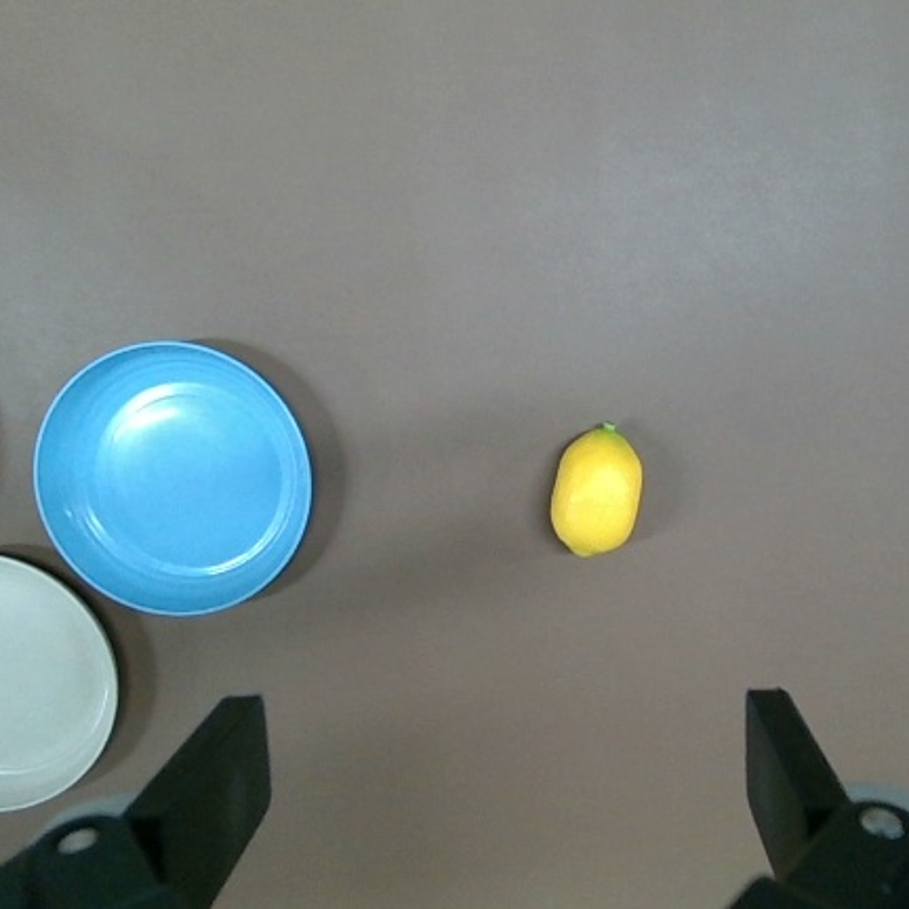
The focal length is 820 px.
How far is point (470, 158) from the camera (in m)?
0.571
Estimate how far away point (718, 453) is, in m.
0.592
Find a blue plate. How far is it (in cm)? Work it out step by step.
Location: (171, 457)
Edges: (34, 478), (310, 478)
Apparent size = 310 − 34 = 276 px
True size ≈ 19.6 cm
Depth = focal length × true size / apparent size = 820 × 19.6 / 276 = 58.2 cm
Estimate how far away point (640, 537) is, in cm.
60.1
